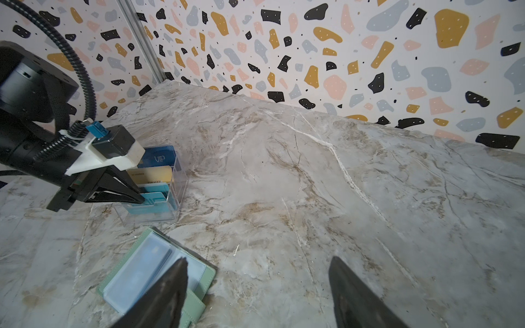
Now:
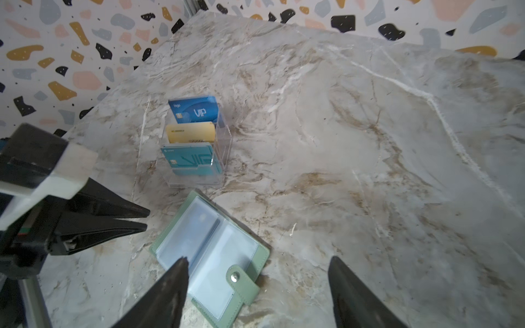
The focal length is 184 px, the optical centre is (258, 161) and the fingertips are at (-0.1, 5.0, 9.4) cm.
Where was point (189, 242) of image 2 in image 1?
[140, 275]
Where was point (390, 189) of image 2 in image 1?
[307, 210]
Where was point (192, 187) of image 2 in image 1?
[147, 225]
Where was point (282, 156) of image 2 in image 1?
[229, 192]
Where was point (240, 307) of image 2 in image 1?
[188, 325]
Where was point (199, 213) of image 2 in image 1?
[152, 247]
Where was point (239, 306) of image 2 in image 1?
[186, 324]
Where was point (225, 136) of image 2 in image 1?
[182, 178]
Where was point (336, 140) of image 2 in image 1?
[270, 177]
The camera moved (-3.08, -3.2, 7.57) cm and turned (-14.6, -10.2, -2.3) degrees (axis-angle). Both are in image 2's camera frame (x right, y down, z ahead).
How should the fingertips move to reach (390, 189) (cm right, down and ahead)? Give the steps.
In image 1: (307, 210)
Lens distortion: small
Corrected for the turn = (307, 210) rotated by (14.6, 10.2, 2.3) degrees = (341, 166)
Disparity in x = 341 - 390 = -49 px
Pixels from centre = 341 - 258 = 83 px
Depth = (focal length · move right - pixels from centre · move ahead) / disparity = (184 · (-3.08) - 83 · 7.57) / (-49) = (-566.72 - 628.31) / (-49) = -1195.03 / (-49) = 24.4 cm
Right of the camera ≈ 17.5 cm
Down from the camera ≈ 3.4 cm
From the fingertips = (right, down, depth) - fingertips = (17.5, 3.4, 24.4) - (-0.1, 5.0, 9.4) = (17.6, -1.6, 15.0) cm
Between the fingers? no
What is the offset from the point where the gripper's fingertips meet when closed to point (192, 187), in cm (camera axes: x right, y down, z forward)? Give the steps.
In image 1: (147, 225)
Lens distortion: small, but non-square pixels can throw off triangulation
Estimated depth ≈ 31.8 cm
Right of the camera ≈ -11.4 cm
Down from the camera ≈ 4.2 cm
From the fingertips = (right, down, depth) - fingertips = (-11.4, 4.2, 31.8) - (-0.1, 5.0, 9.4) = (-11.3, -0.8, 22.4) cm
Between the fingers? no
